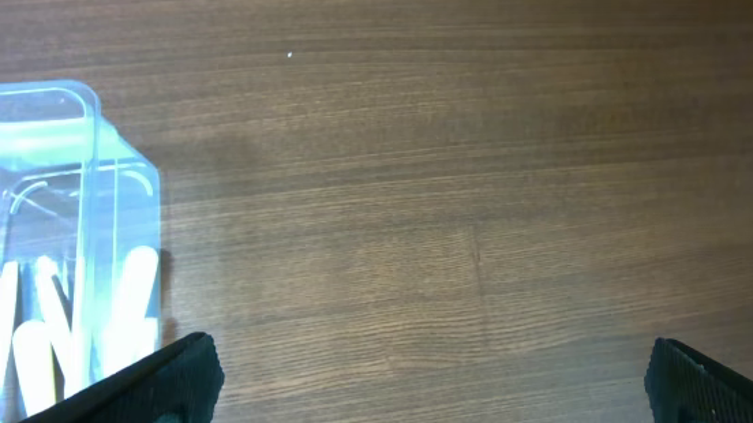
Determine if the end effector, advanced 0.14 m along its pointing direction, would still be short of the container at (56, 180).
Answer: yes
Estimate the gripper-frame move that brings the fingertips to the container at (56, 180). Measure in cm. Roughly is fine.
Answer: Move 29 cm left, 6 cm down and 24 cm forward.
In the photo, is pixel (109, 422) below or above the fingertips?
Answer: Pixel (109, 422) appears below the fingertips in the photo.
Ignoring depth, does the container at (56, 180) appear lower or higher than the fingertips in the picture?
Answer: In the picture, the container at (56, 180) appears higher than the fingertips.
